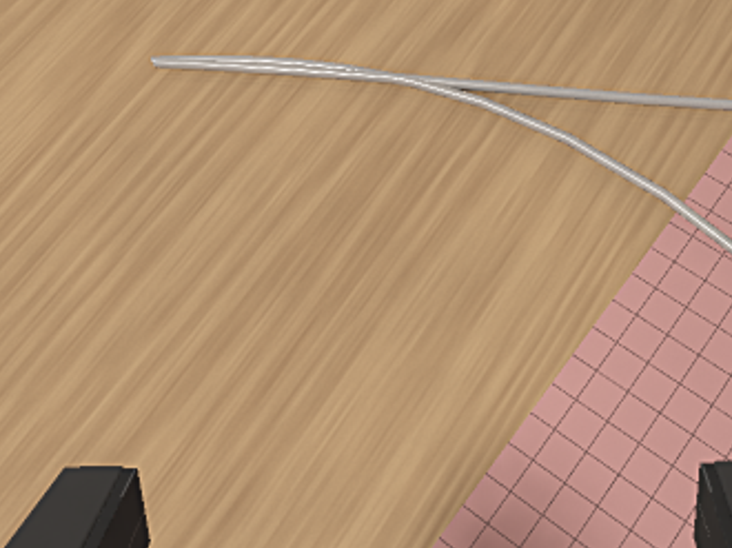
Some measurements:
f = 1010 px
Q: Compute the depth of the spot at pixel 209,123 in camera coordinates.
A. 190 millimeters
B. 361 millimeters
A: B
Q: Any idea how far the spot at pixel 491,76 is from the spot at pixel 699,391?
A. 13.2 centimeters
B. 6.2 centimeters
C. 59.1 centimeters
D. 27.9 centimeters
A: A
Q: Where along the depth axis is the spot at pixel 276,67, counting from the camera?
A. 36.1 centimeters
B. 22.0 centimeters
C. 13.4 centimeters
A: A
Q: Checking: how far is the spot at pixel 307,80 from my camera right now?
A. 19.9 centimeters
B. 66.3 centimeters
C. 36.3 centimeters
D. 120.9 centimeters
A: C
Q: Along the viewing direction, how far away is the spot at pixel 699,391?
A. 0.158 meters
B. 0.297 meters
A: B
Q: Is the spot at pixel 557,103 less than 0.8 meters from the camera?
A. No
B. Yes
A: B
